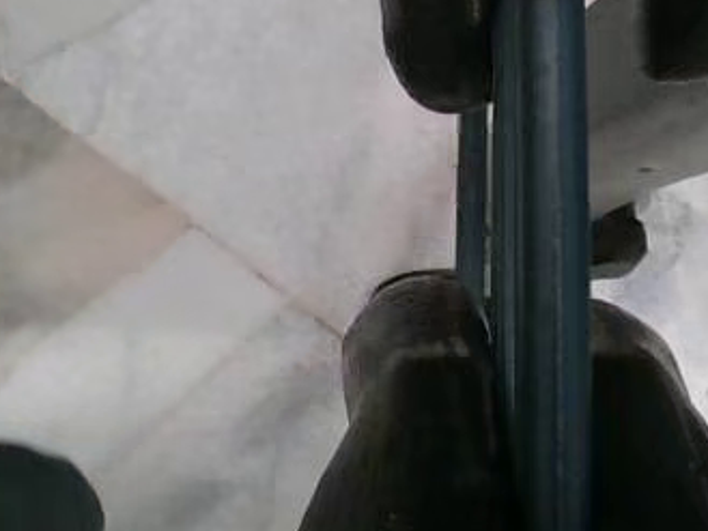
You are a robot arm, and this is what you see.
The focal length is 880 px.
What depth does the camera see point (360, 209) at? 82.7 cm
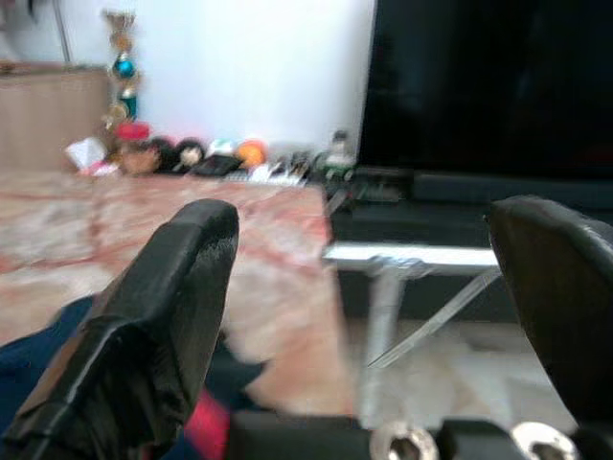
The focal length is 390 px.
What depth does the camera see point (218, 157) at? 113.3 cm
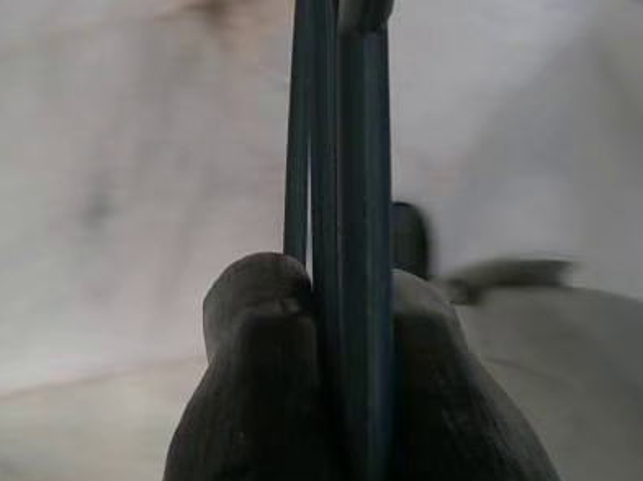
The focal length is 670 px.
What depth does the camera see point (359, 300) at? 6.6 cm
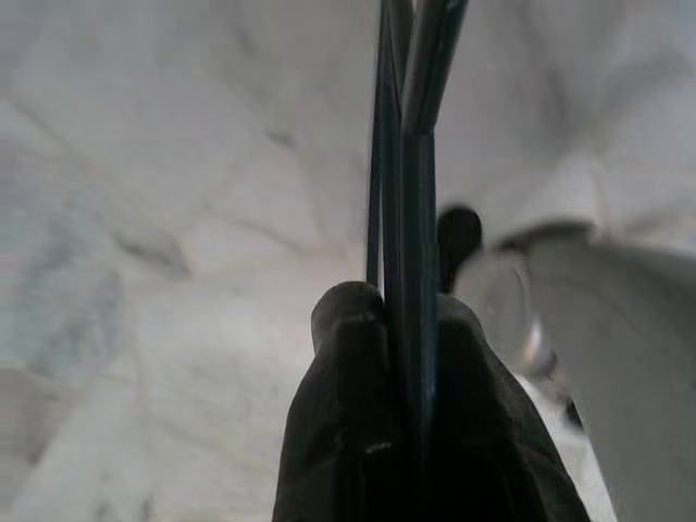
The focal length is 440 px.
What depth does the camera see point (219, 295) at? 65.3 cm
